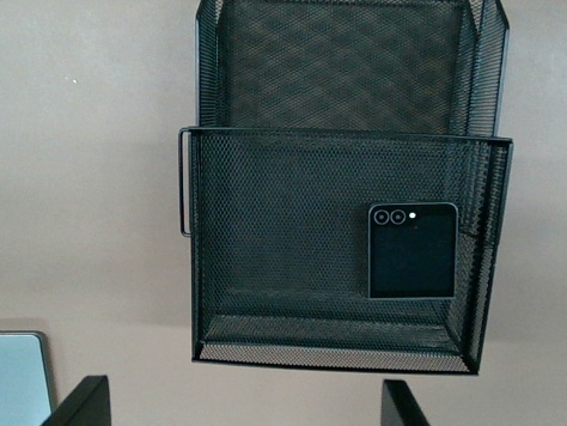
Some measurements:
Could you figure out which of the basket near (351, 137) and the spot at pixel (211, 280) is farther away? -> the spot at pixel (211, 280)
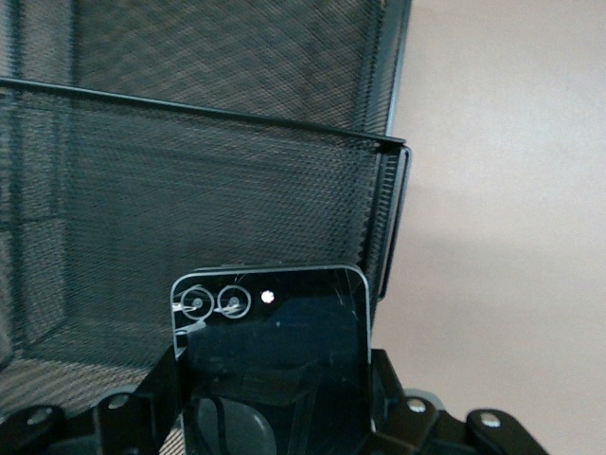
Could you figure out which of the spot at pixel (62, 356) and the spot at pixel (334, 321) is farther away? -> the spot at pixel (62, 356)
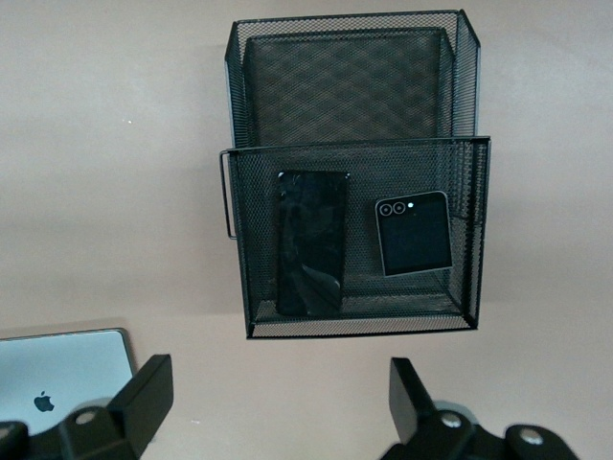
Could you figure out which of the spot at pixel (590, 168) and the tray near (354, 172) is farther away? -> the spot at pixel (590, 168)
